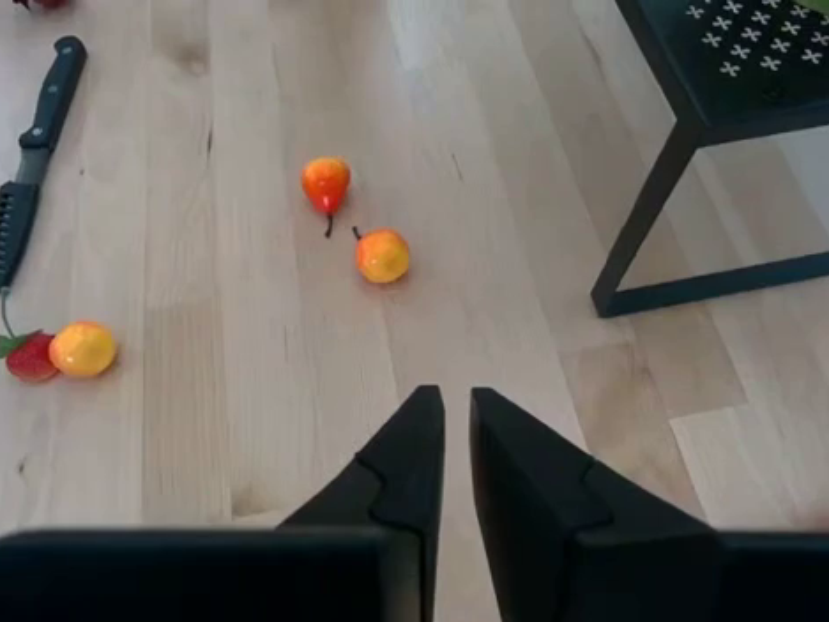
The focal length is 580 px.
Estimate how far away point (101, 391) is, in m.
0.322
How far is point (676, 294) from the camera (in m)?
0.338
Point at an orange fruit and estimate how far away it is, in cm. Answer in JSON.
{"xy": [83, 347], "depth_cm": 30.8}
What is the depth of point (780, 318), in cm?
33.2
